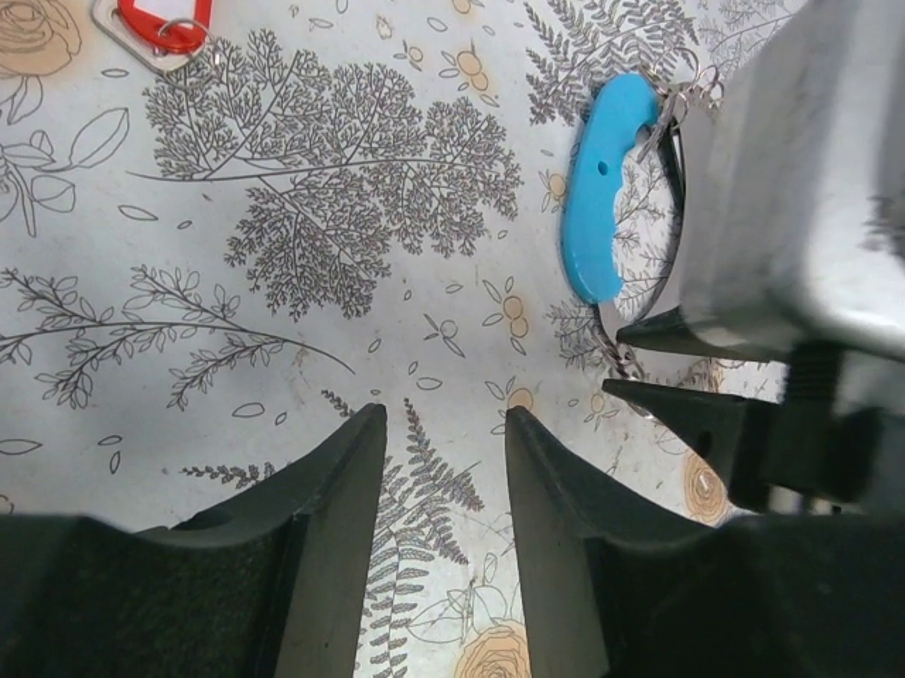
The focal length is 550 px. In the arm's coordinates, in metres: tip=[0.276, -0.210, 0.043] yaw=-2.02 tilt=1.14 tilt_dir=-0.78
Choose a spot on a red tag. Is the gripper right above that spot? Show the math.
Red tag: at (163, 21)
Going straight down, the gripper lands at: (384, 417)
Gap right in the picture ≈ -0.072 m
Gap up in the picture ≈ 0.104 m
Picture right, in the arm's axes = (cos(yaw), sin(yaw)) = (cos(-2.02), sin(-2.02)) = (-0.434, -0.901)
Picture up, in the arm's axes = (-sin(yaw), cos(yaw)) = (0.901, -0.434)
Move = gap right × picture right + gap up × picture up = -0.072 × (-0.434, -0.901) + 0.104 × (0.901, -0.434) = (0.125, 0.020) m
New position = tip + move = (0.276, -0.210) + (0.125, 0.020) = (0.401, -0.190) m
Distance to move = √(0.125² + 0.020²) = 0.127 m
Lined up (within 0.02 m)? 0.127 ≥ 0.02, so no
